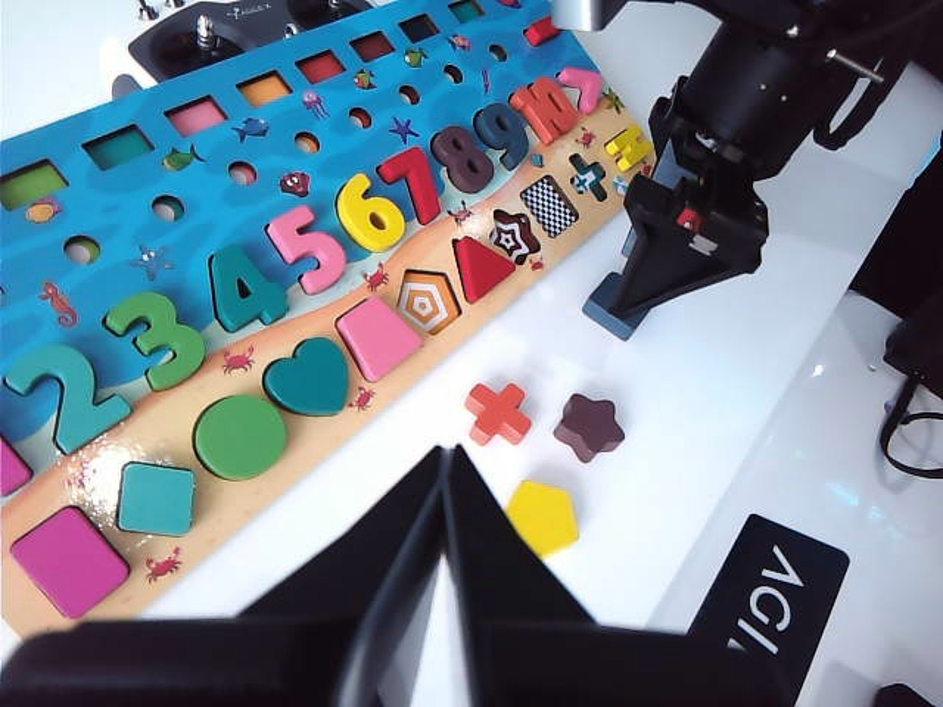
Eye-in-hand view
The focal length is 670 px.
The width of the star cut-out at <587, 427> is 3.7 cm.
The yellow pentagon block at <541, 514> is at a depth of 34.6 cm.
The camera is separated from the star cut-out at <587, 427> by 36.9 cm.
